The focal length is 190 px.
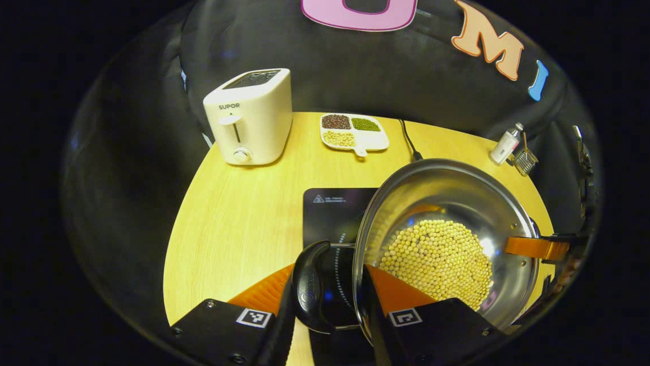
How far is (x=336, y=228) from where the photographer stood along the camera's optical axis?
8.20 inches

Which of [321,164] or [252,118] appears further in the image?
[321,164]

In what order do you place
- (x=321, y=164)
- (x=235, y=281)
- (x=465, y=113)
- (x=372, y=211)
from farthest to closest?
(x=465, y=113), (x=321, y=164), (x=235, y=281), (x=372, y=211)

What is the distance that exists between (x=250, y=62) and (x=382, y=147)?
421 millimetres

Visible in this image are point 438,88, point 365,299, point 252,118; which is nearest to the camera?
point 365,299

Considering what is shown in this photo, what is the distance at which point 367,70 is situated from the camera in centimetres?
37.5

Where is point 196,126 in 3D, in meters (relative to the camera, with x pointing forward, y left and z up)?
(0.458, 0.421, 0.211)

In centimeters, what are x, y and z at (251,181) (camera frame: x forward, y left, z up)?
(29.7, 12.7, 0.4)

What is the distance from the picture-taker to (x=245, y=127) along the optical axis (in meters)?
0.24

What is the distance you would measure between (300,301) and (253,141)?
0.857 ft

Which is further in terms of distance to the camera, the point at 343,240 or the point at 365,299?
the point at 343,240

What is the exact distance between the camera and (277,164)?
327 millimetres

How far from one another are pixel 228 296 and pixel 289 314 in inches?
6.72

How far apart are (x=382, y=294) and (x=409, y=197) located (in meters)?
0.12

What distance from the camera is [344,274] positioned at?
16.1 cm

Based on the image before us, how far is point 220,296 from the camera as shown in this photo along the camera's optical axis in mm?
166

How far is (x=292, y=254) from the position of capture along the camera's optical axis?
22.1 centimetres

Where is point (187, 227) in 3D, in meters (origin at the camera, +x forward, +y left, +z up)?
(0.225, 0.225, -0.080)

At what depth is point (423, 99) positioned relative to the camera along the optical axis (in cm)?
43.1

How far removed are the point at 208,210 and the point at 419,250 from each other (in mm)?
309

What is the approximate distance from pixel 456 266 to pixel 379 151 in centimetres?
29.4

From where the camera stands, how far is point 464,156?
0.40m
